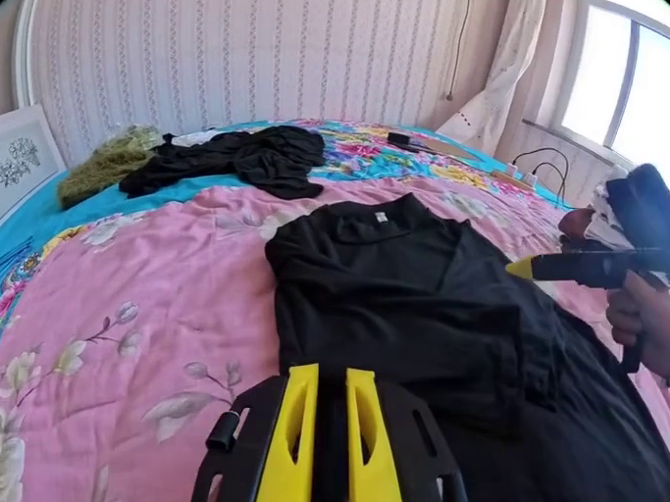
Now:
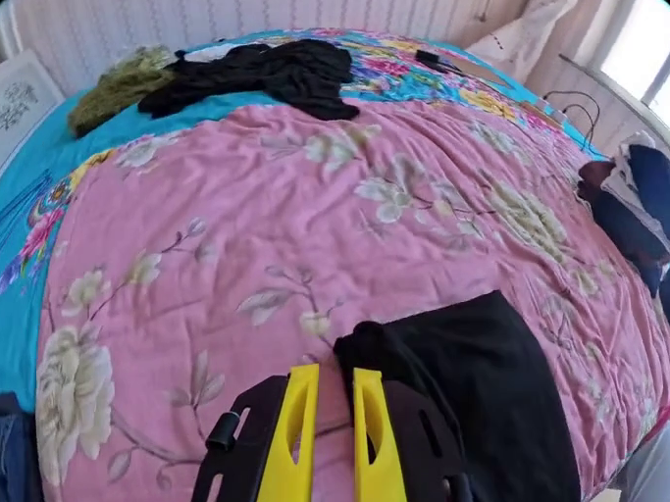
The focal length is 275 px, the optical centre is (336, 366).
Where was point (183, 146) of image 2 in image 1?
[142, 226]
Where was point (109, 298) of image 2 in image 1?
[36, 385]
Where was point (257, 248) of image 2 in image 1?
[183, 340]
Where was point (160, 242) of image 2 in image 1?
[89, 328]
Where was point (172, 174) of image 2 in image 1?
[121, 254]
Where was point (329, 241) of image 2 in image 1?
[264, 332]
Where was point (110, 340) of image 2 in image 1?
[28, 434]
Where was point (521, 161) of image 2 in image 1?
[497, 224]
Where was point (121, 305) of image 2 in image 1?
[44, 395]
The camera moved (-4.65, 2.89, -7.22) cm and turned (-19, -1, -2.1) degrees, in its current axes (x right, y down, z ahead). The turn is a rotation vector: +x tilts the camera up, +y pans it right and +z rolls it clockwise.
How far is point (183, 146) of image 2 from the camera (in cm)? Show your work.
Same point in image 1: (142, 226)
Lens distortion: too large to triangulate
Depth by eye ≈ 33.1 cm
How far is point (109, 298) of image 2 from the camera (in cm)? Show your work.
Same point in image 1: (36, 385)
Lens distortion: too large to triangulate
Depth by eye ≈ 25.6 cm
